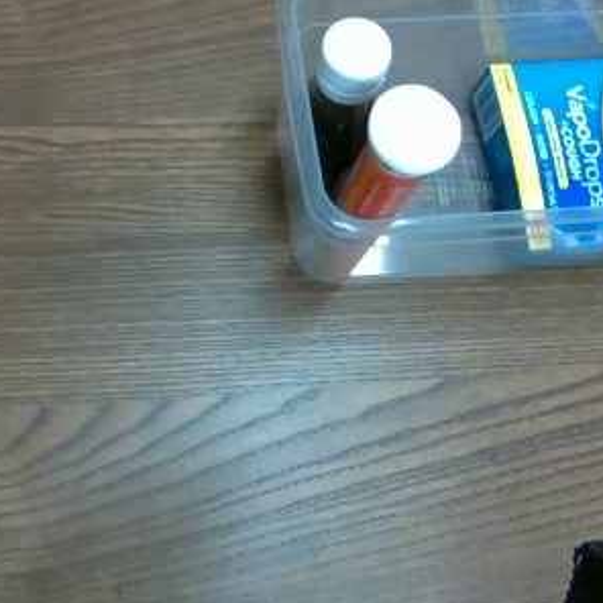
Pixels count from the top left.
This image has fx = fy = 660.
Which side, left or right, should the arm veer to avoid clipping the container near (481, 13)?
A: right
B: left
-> B
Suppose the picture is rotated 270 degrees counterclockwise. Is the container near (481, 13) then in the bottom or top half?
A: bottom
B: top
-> A
